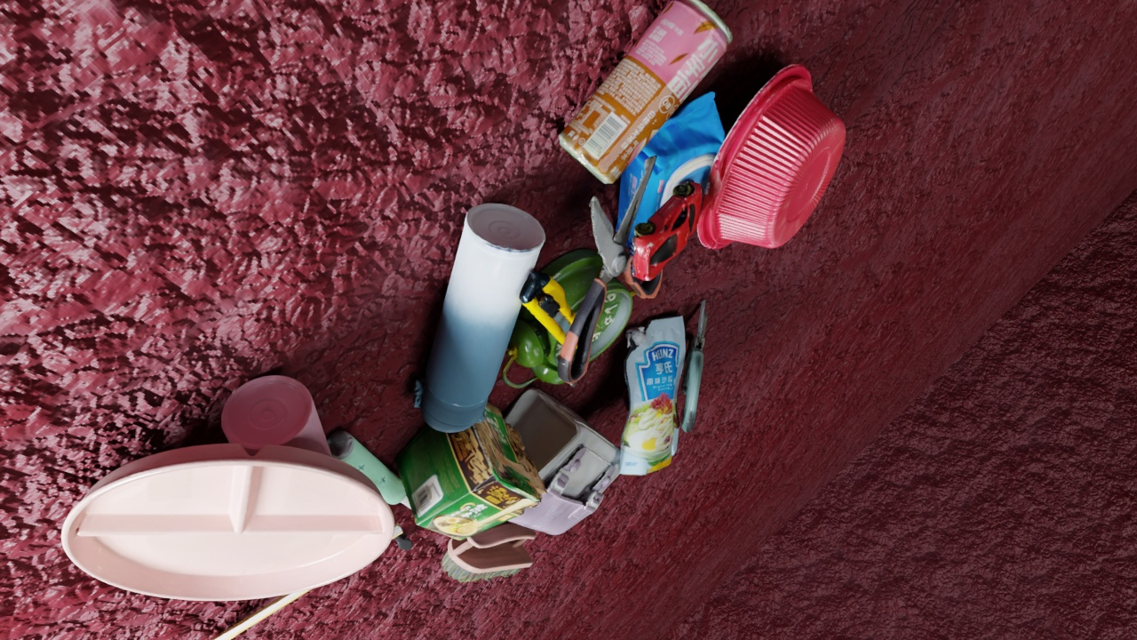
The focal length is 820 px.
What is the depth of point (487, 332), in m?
0.659
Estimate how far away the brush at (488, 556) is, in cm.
104.6
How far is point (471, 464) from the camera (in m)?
0.757
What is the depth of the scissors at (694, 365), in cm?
104.9
